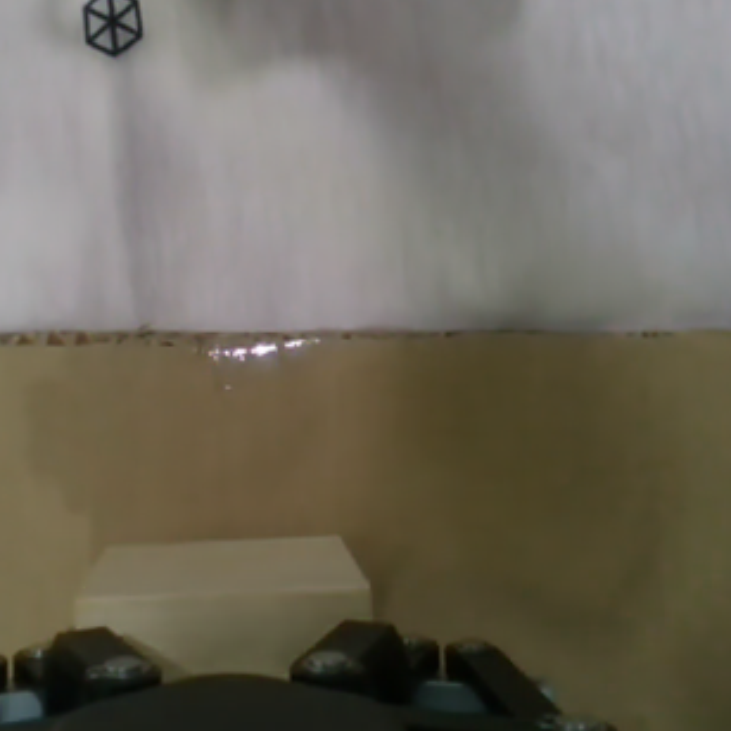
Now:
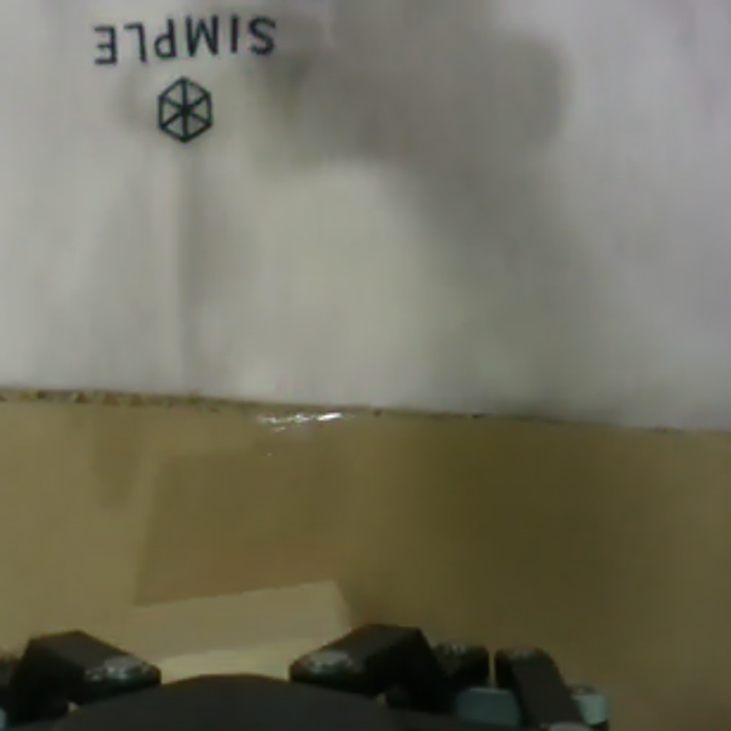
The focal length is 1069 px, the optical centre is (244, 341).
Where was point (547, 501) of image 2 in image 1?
[532, 421]
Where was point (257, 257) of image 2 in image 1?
[203, 176]
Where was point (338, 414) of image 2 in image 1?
[304, 340]
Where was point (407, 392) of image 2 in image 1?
[374, 312]
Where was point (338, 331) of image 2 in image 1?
[295, 250]
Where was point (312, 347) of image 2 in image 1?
[268, 270]
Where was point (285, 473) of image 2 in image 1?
[248, 408]
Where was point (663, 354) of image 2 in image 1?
[650, 253]
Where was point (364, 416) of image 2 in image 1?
[333, 341]
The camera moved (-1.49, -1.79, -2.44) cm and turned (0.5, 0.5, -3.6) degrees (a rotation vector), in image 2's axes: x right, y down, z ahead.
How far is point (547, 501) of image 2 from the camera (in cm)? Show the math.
Same point in image 1: (532, 421)
Lens distortion: small
Without the rotation = (532, 421) rotated by (-0.5, -0.5, 3.6) degrees = (516, 448)
Shift in y = 448 - 501 = -53 px
Pixels from centre = 448 - 341 = 107 px
Depth = (focal length * move down - pixels from centre * move ahead) / shift = (1069 * (-1.79) - 107 * (-2.44)) / (-53) = (-1913.51 - (-261.08)) / (-53) = -1652.43 / (-53) = 31.2 cm
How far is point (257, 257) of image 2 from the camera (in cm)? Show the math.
Same point in image 1: (203, 176)
Lens distortion: small
Without the rotation = (203, 176) rotated by (-0.5, -0.5, 3.6) degrees = (204, 183)
Shift in y = 183 - 257 = -74 px
Pixels from centre = 183 - 341 = -158 px
Depth = (focal length * move down - pixels from centre * move ahead) / shift = (1069 * (-1.79) - (-158) * (-2.44)) / (-74) = (-1913.51 - 385.52) / (-74) = -2299.03 / (-74) = 31.1 cm
